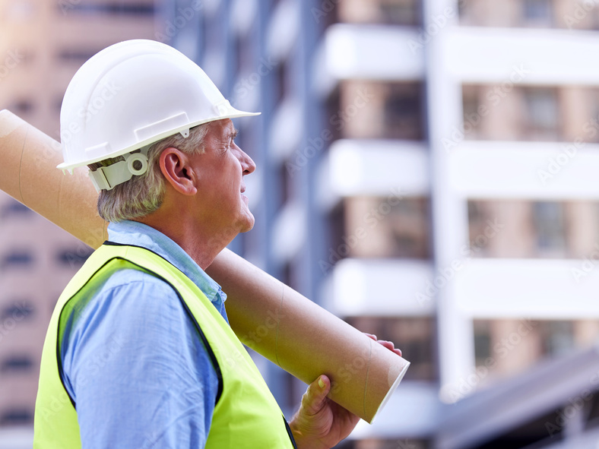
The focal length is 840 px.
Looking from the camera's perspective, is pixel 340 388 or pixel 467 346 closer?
pixel 340 388

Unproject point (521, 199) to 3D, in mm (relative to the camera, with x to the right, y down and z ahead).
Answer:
(5255, -593, 20118)

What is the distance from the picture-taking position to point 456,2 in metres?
20.9

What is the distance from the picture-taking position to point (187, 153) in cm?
174

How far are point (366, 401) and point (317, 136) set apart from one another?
794 inches

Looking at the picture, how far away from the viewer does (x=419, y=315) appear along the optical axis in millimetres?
19959

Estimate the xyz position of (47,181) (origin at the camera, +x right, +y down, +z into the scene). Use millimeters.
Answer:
(-638, -108, 2122)

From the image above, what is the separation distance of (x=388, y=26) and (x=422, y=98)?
196cm

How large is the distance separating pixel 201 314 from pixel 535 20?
2121 cm

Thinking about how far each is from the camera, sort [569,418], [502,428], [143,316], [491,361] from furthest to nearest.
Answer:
[491,361]
[502,428]
[569,418]
[143,316]

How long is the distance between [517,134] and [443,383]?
621 centimetres

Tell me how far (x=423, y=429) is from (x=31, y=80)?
55542 mm

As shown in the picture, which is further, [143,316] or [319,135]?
[319,135]

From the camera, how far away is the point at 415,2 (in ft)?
70.3

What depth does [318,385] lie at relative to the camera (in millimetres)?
2113

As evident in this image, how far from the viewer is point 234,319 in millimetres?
2108

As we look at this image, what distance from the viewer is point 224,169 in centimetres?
180

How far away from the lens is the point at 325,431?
2.19m

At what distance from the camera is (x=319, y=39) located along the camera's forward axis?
22.3 meters

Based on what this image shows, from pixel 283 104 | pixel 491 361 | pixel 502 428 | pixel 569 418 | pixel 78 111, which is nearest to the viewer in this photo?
pixel 78 111

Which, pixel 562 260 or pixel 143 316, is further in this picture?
pixel 562 260

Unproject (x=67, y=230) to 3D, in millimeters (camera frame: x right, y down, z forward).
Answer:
(-589, 15, 2125)

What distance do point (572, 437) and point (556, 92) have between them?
39.6 feet
